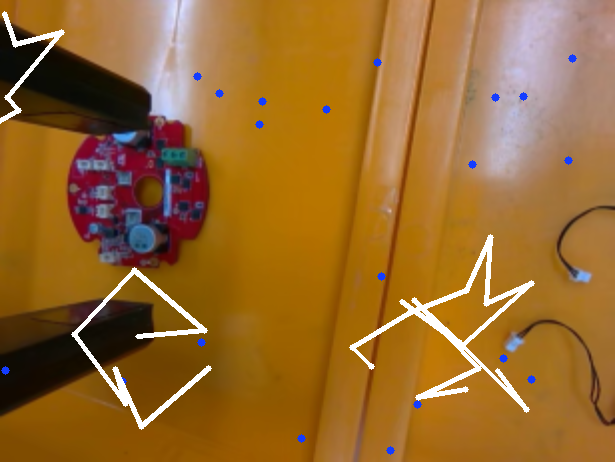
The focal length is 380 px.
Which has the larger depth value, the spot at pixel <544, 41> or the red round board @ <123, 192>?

the red round board @ <123, 192>

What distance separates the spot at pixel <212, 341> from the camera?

approximately 0.226 m

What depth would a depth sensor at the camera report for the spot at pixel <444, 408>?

approximately 0.192 m

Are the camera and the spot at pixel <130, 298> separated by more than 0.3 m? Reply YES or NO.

NO

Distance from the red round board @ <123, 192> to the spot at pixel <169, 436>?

approximately 0.152 m

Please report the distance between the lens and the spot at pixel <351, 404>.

approximately 0.138 m

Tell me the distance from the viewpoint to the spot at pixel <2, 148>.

approximately 0.267 m

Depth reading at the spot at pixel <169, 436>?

approximately 0.231 m

